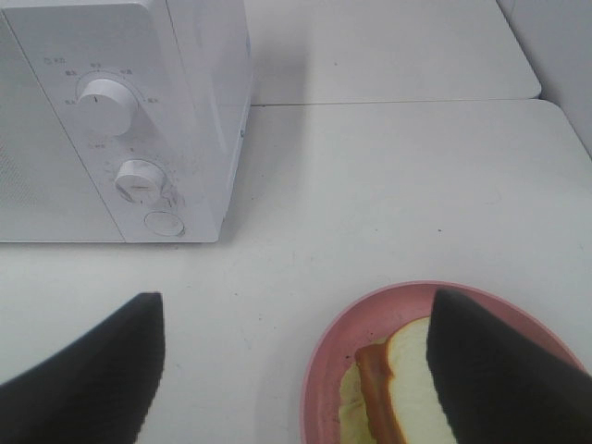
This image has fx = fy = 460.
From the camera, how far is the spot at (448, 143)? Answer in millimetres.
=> about 550 millimetres
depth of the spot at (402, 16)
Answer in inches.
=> about 30 inches
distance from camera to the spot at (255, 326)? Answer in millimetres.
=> about 403 millimetres
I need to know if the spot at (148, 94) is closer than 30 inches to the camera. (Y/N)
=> Y
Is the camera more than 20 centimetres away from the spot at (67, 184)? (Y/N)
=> Y
